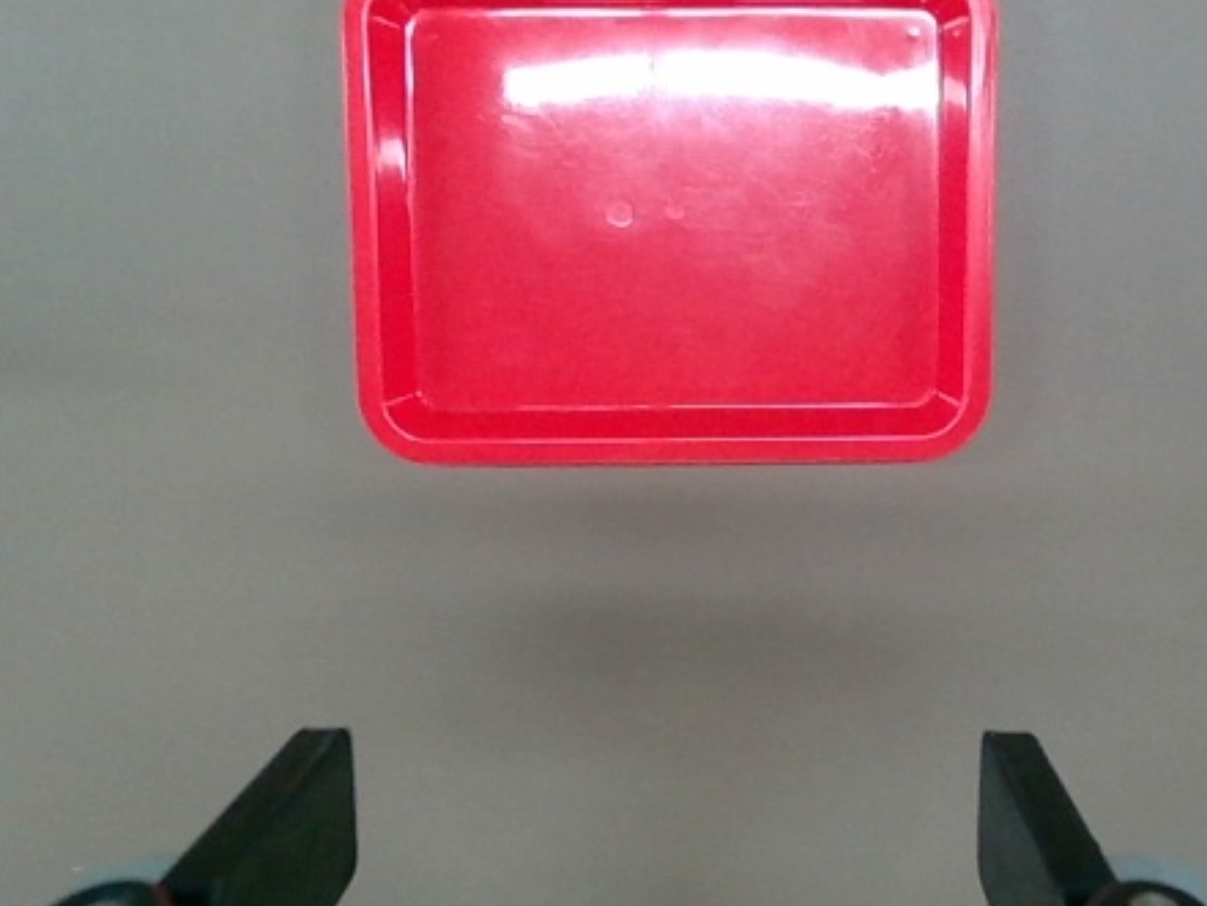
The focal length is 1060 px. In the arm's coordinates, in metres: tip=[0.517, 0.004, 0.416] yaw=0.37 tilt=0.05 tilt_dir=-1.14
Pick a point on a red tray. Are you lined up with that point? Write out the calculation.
Red tray: pixel (669, 209)
Where the gripper would land: (716, 360)
Gap right in the picture ≈ -0.025 m
Gap up in the picture ≈ 0.084 m
Picture right, in the arm's axes = (cos(yaw), sin(yaw)) = (cos(0.37), sin(0.37)) = (0.932, 0.362)
Picture up, in the arm's axes = (-sin(yaw), cos(yaw)) = (-0.362, 0.932)
Move = gap right × picture right + gap up × picture up = -0.025 × (0.932, 0.362) + 0.084 × (-0.362, 0.932) = (-0.054, 0.069) m
New position = tip + move = (0.517, 0.004) + (-0.054, 0.069) = (0.463, 0.073) m
Length of the move = √((-0.054)² + 0.069²) = 0.088 m
Lined up (within 0.02 m)? 0.088 ≥ 0.02, so no
